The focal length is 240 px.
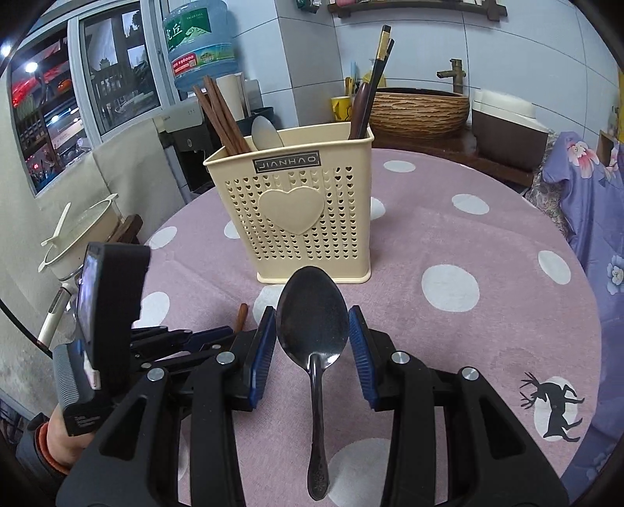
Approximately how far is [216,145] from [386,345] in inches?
32.70

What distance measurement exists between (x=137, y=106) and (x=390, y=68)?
1114 millimetres

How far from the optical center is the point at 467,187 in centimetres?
37.6

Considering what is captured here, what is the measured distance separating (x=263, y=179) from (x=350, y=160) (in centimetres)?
7.1

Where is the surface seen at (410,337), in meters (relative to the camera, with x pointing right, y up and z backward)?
(0.090, -0.078, -0.196)

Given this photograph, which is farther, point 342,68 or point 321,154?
point 342,68

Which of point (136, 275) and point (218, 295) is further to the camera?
point (218, 295)

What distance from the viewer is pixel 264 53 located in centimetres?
64.6

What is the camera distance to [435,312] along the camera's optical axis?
0.210 metres

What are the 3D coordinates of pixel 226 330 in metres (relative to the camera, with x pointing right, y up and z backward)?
(-0.085, -0.077, -0.215)

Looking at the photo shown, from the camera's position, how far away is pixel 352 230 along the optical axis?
0.693 ft

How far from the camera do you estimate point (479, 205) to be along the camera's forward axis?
12.87 inches

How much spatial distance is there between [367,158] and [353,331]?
0.122 m

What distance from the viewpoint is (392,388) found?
0.067 meters

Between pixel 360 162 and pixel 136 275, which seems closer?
pixel 136 275

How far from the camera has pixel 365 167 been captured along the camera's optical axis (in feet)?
0.552

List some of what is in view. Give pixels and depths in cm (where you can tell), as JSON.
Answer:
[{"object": "pot", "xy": [82, 234]}, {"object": "metal spoon", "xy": [312, 324], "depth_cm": 11.3}, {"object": "wooden basin", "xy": [417, 105], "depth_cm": 51.6}]

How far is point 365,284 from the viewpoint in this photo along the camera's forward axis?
0.253m
